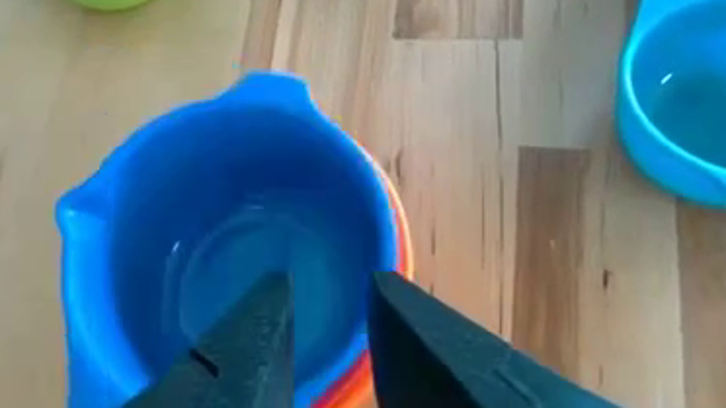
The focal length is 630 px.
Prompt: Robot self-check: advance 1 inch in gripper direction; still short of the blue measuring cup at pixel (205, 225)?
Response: Yes

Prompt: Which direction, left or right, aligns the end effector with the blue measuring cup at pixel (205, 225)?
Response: left

